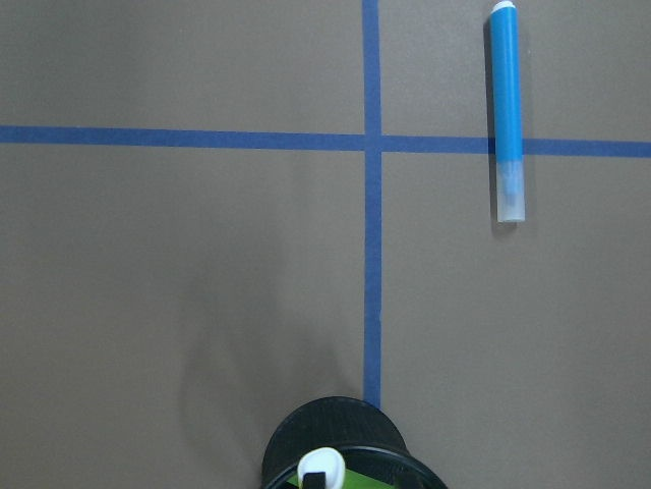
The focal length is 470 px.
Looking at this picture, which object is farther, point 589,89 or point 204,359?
point 589,89

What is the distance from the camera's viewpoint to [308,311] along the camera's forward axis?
27.3 centimetres

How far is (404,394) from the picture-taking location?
273 mm

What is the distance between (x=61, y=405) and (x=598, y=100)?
366 millimetres

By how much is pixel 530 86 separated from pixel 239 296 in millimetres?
219

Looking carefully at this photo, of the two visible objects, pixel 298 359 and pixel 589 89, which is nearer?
pixel 298 359

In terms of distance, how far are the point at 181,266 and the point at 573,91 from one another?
26.1cm

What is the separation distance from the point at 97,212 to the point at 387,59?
0.635ft

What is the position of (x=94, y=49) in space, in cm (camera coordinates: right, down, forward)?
(-13.7, -11.6, 27.8)

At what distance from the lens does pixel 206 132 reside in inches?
10.93

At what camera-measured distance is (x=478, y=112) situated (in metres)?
0.288

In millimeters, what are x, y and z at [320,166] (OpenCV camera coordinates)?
(-3, -47, 280)

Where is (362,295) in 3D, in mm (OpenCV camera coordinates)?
(22, 29, 276)

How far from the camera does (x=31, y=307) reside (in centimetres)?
26.5

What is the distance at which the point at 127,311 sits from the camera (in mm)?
268

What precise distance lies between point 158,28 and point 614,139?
11.29 inches

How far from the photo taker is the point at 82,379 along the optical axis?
26.3 cm

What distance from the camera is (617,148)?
292 mm

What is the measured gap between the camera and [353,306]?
0.275 m

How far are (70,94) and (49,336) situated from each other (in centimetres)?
14.0

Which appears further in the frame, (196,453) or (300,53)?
(300,53)
